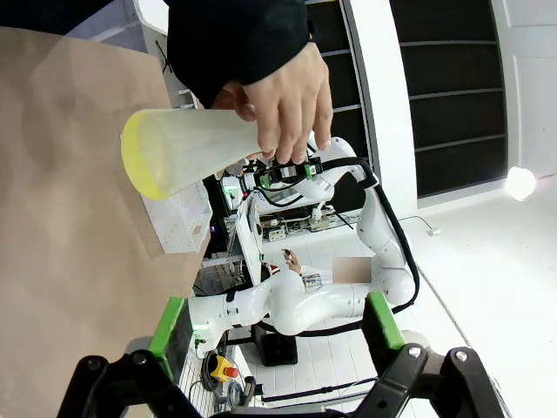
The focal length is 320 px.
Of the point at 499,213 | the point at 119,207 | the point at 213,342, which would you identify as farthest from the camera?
the point at 499,213

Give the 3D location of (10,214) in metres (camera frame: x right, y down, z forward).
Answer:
(-0.279, 0.000, 0.245)

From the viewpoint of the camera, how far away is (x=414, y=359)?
9.3 centimetres

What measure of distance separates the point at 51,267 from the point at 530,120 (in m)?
6.122

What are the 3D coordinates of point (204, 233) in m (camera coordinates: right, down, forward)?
(-0.169, 0.045, 0.716)

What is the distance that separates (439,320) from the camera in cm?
293.8

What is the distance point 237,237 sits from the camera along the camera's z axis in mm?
3033

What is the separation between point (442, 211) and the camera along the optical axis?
483.2 cm

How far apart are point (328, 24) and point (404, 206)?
3118mm

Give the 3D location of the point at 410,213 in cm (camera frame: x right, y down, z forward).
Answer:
(226.3, -1.3, 503.5)

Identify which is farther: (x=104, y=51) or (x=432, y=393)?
(x=104, y=51)

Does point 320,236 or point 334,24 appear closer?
point 334,24

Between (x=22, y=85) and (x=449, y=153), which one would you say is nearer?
(x=22, y=85)

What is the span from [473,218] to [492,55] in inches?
112.85

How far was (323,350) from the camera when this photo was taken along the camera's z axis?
3.103 metres

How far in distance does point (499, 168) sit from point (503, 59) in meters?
2.079

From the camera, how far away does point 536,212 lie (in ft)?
13.031

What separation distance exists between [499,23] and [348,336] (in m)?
5.540

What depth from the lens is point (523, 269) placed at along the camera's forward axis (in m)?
3.083

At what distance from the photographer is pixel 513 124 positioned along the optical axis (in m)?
4.443

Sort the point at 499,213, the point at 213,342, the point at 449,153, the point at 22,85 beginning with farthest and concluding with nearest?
the point at 449,153 → the point at 499,213 → the point at 213,342 → the point at 22,85

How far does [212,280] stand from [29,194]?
3.388 metres

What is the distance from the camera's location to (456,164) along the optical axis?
4.827 m
